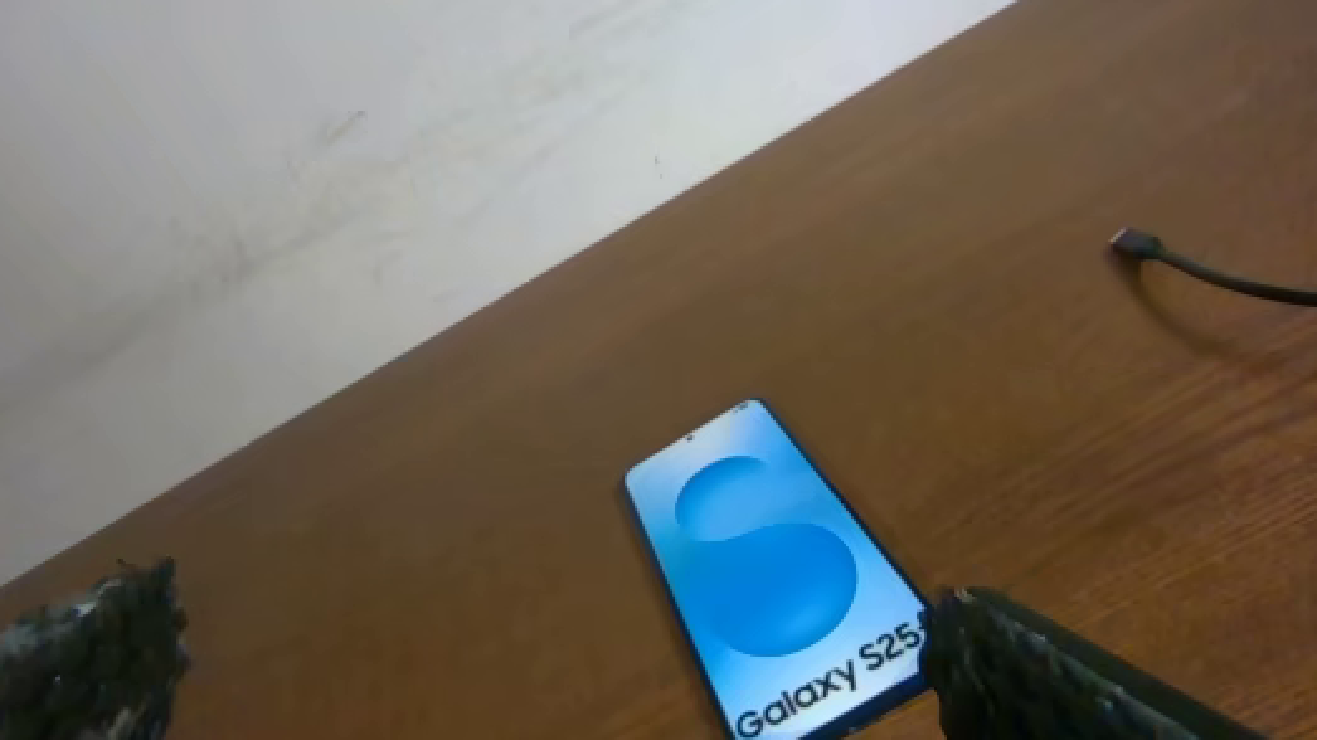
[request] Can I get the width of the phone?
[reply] approx. 8cm
